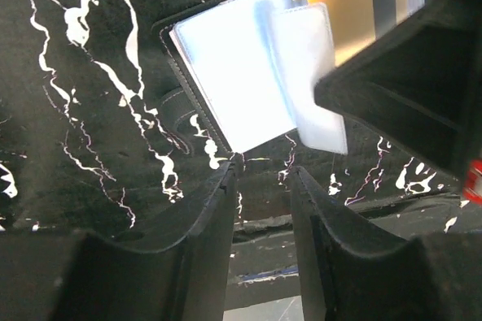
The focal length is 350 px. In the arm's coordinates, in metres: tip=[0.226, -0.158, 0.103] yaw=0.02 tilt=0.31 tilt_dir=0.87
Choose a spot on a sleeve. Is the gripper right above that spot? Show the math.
Sleeve: at (230, 77)
Going straight down, the gripper lands at: (237, 83)
Gap right in the image ≈ -0.004 m
Gap up in the image ≈ 0.003 m
Image right, in the arm's axes = (cos(yaw), sin(yaw)) = (cos(0.02), sin(0.02)) = (1.000, 0.020)
Image up, in the arm's axes = (-sin(yaw), cos(yaw)) = (-0.020, 1.000)
Move = gap right * image right + gap up * image up = -0.004 * (1.000, 0.020) + 0.003 * (-0.020, 1.000) = (-0.004, 0.003) m
Target = tip + move = (0.226, -0.158) + (-0.004, 0.003) = (0.222, -0.155) m
Distance to move = sqrt((-0.004)^2 + 0.003^2) = 0.005 m
Lined up (within 0.02 m)? 0.005 < 0.02, so yes
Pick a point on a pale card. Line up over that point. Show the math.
Pale card: at (311, 77)
Going straight down, the gripper lands at: (237, 83)
Gap right in the image ≈ 0.036 m
Gap up in the image ≈ 0.014 m
Image right, in the arm's axes = (cos(yaw), sin(yaw)) = (cos(0.02), sin(0.02)) = (1.000, 0.020)
Image up, in the arm's axes = (-sin(yaw), cos(yaw)) = (-0.020, 1.000)
Move = gap right * image right + gap up * image up = 0.036 * (1.000, 0.020) + 0.014 * (-0.020, 1.000) = (0.036, 0.015) m
Target = tip + move = (0.226, -0.158) + (0.036, 0.015) = (0.262, -0.143) m
Distance to move = sqrt(0.036^2 + 0.015^2) = 0.039 m
Already lined up (within 0.02 m)? 0.039 >= 0.02, so no
